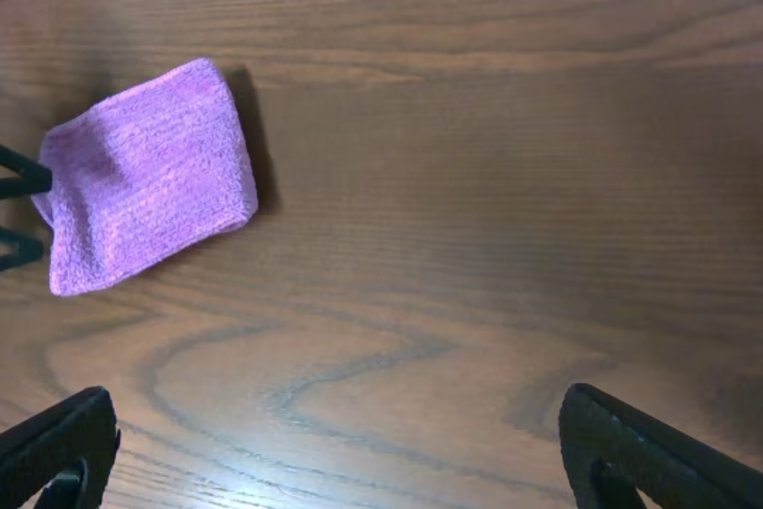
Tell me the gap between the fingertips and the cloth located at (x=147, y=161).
26.5 centimeters
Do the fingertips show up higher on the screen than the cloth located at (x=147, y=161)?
no
